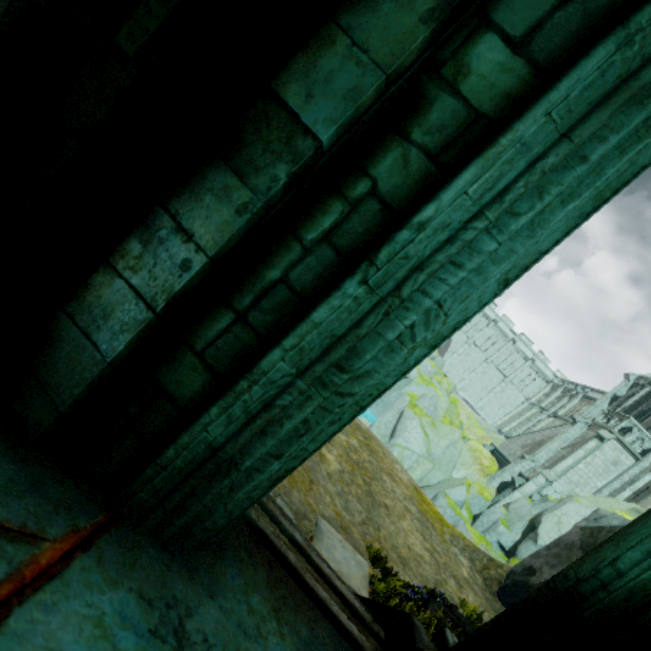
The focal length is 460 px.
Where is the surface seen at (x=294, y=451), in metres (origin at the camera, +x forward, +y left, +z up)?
(2.40, 0.17, -0.67)

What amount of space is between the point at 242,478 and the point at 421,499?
41.9 ft

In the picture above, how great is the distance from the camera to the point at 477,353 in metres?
68.8

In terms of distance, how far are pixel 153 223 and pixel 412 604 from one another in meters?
6.71

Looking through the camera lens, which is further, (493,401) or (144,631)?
(493,401)

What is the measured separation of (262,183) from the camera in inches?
78.8

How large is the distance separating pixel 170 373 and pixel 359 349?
93 centimetres

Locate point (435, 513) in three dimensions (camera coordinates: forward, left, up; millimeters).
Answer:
(13860, -3209, -5614)

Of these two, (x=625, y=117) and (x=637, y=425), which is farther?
(x=637, y=425)

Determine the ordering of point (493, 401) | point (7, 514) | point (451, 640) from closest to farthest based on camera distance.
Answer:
point (7, 514)
point (451, 640)
point (493, 401)

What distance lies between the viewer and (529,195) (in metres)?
2.18

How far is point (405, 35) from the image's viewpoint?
6.37ft

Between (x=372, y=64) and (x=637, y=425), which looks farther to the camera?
(x=637, y=425)

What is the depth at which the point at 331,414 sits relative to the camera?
236 cm

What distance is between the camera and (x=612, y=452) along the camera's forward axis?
32983 mm

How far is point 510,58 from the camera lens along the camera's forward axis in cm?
205

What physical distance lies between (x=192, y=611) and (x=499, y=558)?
28428mm

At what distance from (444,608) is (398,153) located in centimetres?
823

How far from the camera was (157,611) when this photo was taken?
1996 mm

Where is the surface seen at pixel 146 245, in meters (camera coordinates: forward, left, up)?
(2.06, 0.83, 0.36)

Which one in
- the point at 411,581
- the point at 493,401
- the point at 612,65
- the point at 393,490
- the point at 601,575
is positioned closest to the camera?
the point at 612,65

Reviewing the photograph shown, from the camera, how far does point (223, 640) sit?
2197 millimetres

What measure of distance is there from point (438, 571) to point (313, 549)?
721cm
